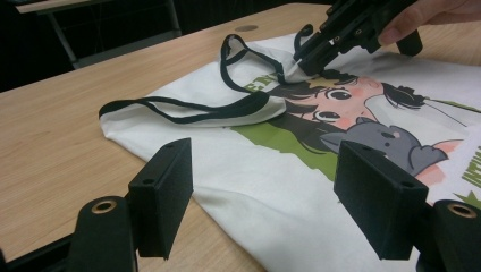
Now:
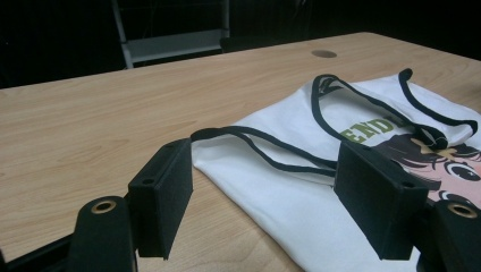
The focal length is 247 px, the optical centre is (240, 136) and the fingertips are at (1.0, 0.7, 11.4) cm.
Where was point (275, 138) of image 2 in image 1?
[178, 100]
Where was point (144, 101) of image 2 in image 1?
[69, 98]
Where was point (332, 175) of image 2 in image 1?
[221, 116]
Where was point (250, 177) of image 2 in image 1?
[154, 135]
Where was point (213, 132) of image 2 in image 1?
[120, 104]
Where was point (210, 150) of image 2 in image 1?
[121, 122]
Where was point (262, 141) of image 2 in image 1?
[167, 105]
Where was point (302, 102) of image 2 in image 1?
[214, 68]
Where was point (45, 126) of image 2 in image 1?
out of view
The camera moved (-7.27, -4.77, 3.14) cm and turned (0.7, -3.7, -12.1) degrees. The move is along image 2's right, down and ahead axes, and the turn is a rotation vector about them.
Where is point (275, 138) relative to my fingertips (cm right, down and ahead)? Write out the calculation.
Match in image 1: (178, 100)
Lens distortion: small
Without the rotation = (178, 100) rotated by (-0.7, 3.7, 12.1) degrees = (203, 93)
Disparity in x = 203 − 275 = -72 px
Pixels from centre = 203 − 240 = -37 px
Depth = (focal length × move right − pixels from centre × move ahead) / disparity = (247 × (-7.27) − (-37) × 3.14) / (-72) = (-1795.69 − (-116.18)) / (-72) = -1679.51 / (-72) = 23.3 cm
Right of the camera = (x − centre x) × depth / focal length = (275 − 240) × 23.3 / 247 = 3.3 cm
Down from the camera = (y − centre y) × depth / focal length = (138 − 136) × 23.3 / 247 = 0.2 cm
Offset = (right, down, depth) − fingertips = (3.3, 0.2, 23.3) − (1.0, 0.7, 11.4) = (2.3, -0.5, 11.9) cm
Between the fingers? no
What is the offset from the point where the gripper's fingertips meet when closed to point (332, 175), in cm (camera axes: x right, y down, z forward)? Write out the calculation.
Match in image 1: (221, 116)
Lens distortion: small
Without the rotation = (221, 116) rotated by (-0.7, 3.7, 12.1) degrees = (241, 117)
Disparity in x = 241 − 332 = -91 px
Pixels from centre = 241 − 240 = 1 px
Depth = (focal length × move right − pixels from centre × move ahead) / disparity = (247 × (-7.27) − 1 × 3.14) / (-91) = (-1795.69 − 3.14) / (-91) = -1798.83 / (-91) = 19.8 cm
Right of the camera = (x − centre x) × depth / focal length = (332 − 240) × 19.8 / 247 = 7.4 cm
Down from the camera = (y − centre y) × depth / focal length = (175 − 136) × 19.8 / 247 = 3.1 cm
Offset = (right, down, depth) − fingertips = (7.4, 3.1, 19.8) − (1.0, 0.7, 11.4) = (6.4, 2.4, 8.4) cm
Between the fingers? no
